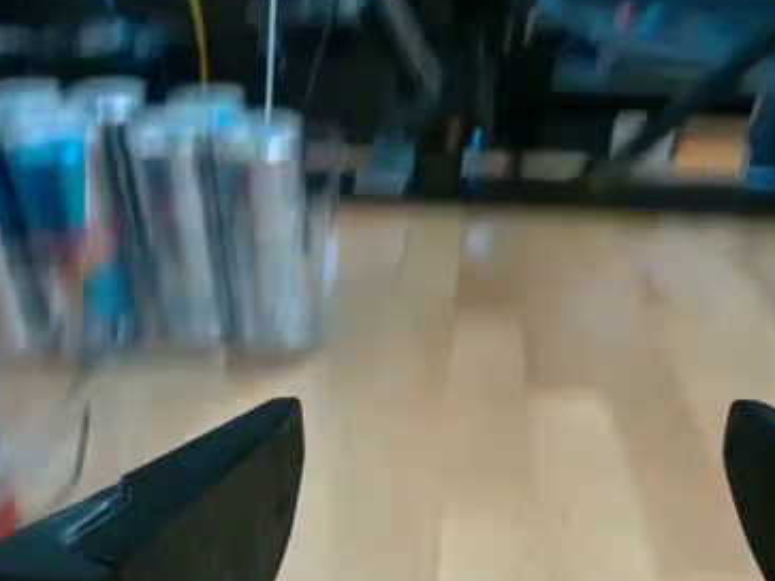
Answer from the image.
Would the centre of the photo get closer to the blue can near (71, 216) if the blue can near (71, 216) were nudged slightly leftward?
no

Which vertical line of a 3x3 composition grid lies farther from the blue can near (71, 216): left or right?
right

